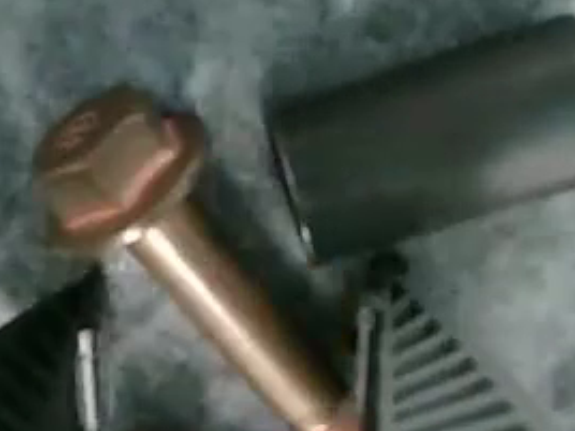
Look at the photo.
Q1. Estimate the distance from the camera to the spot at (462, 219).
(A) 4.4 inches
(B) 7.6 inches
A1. (A) 4.4 inches

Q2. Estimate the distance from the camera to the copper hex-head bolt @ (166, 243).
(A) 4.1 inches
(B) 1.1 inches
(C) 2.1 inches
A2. (A) 4.1 inches

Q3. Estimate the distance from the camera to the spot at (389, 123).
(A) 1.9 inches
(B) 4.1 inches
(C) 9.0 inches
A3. (B) 4.1 inches

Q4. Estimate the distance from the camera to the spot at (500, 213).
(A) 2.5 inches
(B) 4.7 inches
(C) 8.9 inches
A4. (B) 4.7 inches

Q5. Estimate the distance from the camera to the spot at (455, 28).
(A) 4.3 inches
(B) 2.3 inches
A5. (A) 4.3 inches

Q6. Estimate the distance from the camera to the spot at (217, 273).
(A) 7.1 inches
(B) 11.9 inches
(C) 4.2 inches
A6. (C) 4.2 inches

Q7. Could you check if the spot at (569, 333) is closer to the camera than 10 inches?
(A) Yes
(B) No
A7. (A) Yes

